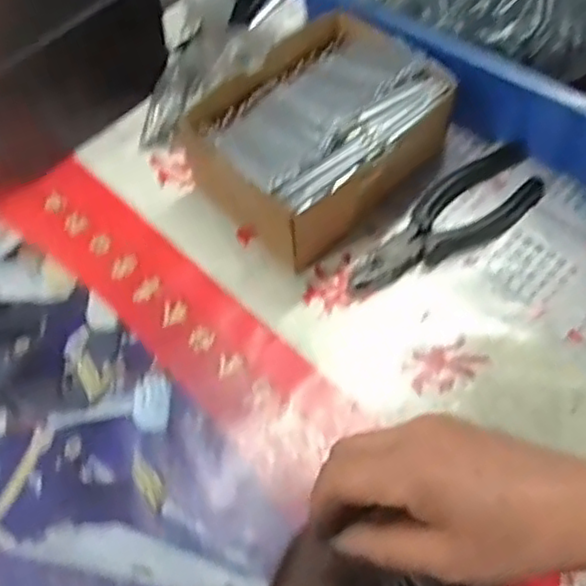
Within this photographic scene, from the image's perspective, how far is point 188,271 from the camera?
47.3 cm

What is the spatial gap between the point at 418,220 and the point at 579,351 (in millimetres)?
136

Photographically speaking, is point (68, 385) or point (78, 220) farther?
point (78, 220)

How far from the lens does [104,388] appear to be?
433 millimetres

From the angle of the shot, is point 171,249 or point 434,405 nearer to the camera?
point 434,405

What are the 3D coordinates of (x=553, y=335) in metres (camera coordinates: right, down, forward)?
(0.169, 0.028, 0.438)

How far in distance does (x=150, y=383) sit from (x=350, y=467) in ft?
0.578

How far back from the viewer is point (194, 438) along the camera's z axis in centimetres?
41.5

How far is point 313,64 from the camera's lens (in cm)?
48.1

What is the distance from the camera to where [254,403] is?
42.4 cm

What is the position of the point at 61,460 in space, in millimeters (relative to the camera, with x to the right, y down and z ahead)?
(-141, 102, 409)

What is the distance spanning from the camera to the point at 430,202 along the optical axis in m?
0.477

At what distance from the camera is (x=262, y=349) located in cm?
44.2

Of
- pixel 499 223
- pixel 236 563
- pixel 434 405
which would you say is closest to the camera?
pixel 236 563

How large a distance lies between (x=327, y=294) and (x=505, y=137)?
0.198m

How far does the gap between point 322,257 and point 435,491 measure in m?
0.218

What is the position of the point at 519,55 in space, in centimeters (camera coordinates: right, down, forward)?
(16.1, -16.9, 47.6)

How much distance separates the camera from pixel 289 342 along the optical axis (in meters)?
0.443

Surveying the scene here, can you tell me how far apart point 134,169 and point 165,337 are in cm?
14.5

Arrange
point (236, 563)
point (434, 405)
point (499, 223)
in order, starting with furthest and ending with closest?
point (499, 223), point (434, 405), point (236, 563)

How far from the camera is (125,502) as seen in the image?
0.398 m

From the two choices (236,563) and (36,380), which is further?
(36,380)

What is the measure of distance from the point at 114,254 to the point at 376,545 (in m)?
0.278
